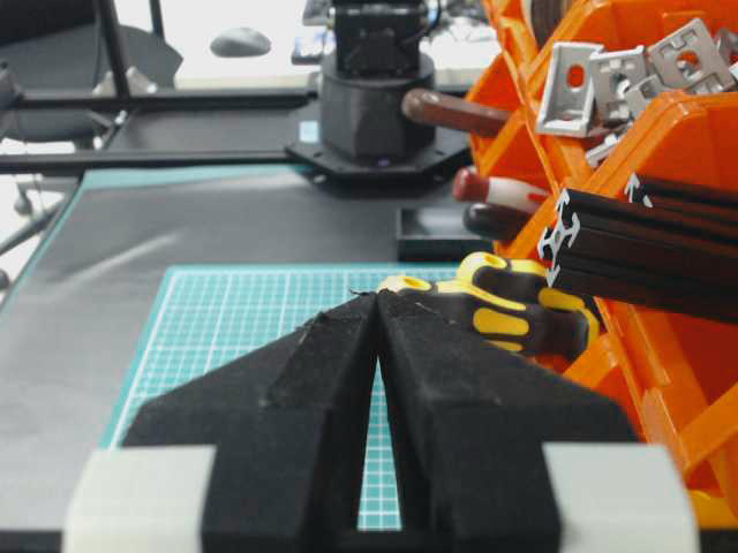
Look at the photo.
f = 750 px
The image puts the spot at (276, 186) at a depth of 73 centimetres.
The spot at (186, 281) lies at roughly 61 centimetres from the camera.
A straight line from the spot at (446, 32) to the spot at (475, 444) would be 110 centimetres long.
